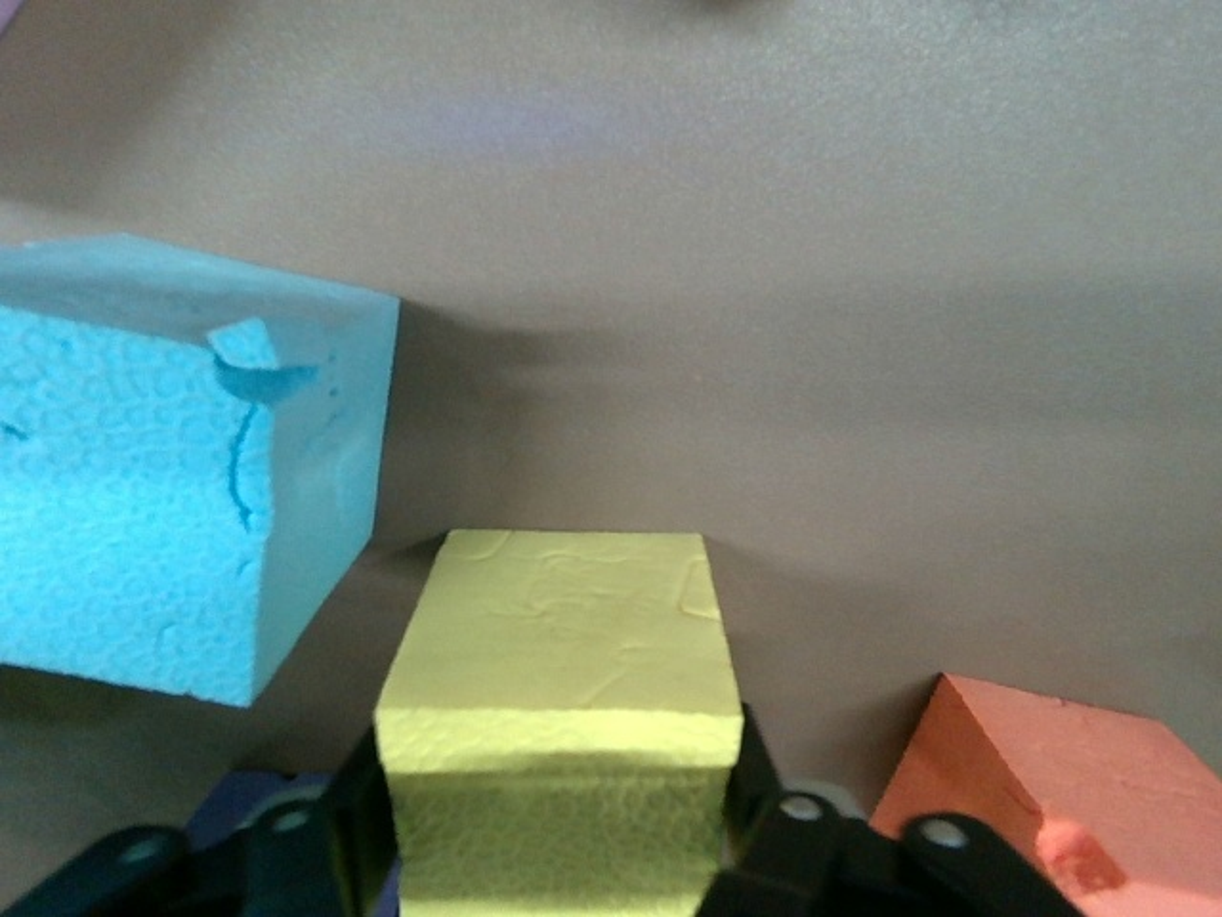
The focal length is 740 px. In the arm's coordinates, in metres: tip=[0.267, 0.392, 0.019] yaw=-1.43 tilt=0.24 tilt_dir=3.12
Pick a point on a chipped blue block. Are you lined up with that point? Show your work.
Chipped blue block: pixel (193, 400)
Spot straight below the gripper: (566, 730)
Error right in the image ≈ -0.045 m
Error up in the image ≈ 0.086 m
Image right, in the arm's axes = (cos(yaw), sin(yaw)) = (cos(-1.43), sin(-1.43)) = (0.140, -0.990)
Image up, in the arm's axes = (-sin(yaw), cos(yaw)) = (0.990, 0.140)
Move = error right * image right + error up * image up = -0.045 * (0.140, -0.990) + 0.086 * (0.990, 0.140) = (0.079, 0.057) m
Goal = tip + move = (0.267, 0.392) + (0.079, 0.057) = (0.346, 0.449) m
Distance to move = sqrt(0.079^2 + 0.057^2) = 0.097 m
Lined up (within 0.02 m)? 0.097 >= 0.02, so no
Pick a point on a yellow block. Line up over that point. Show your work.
Yellow block: pixel (558, 717)
Spot straight below the gripper: (566, 730)
Error right in the image ≈ 0.004 m
Error up in the image ≈ 0.034 m
Image right, in the arm's axes = (cos(yaw), sin(yaw)) = (cos(-1.43), sin(-1.43)) = (0.140, -0.990)
Image up, in the arm's axes = (-sin(yaw), cos(yaw)) = (0.990, 0.140)
Move = error right * image right + error up * image up = 0.004 * (0.140, -0.990) + 0.034 * (0.990, 0.140) = (0.034, 0.001) m
Goal = tip + move = (0.267, 0.392) + (0.034, 0.001) = (0.301, 0.393) m
Distance to move = sqrt(0.034^2 + 0.001^2) = 0.034 m
Lined up to begin with (within 0.02 m)? 0.034 >= 0.02, so no
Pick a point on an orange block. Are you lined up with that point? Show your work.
Orange block: pixel (1096, 793)
Spot straight below the gripper: (566, 730)
Error right in the image ≈ 0.114 m
Error up in the image ≈ -0.009 m
Image right, in the arm's axes = (cos(yaw), sin(yaw)) = (cos(-1.43), sin(-1.43)) = (0.140, -0.990)
Image up, in the arm's axes = (-sin(yaw), cos(yaw)) = (0.990, 0.140)
Move = error right * image right + error up * image up = 0.114 * (0.140, -0.990) + (-0.009) * (0.990, 0.140) = (0.007, -0.114) m
Goal = tip + move = (0.267, 0.392) + (0.007, -0.114) = (0.274, 0.278) m
Distance to move = sqrt(0.007^2 + (-0.114)^2) = 0.114 m
Lined up (within 0.02 m)? 0.114 >= 0.02, so no
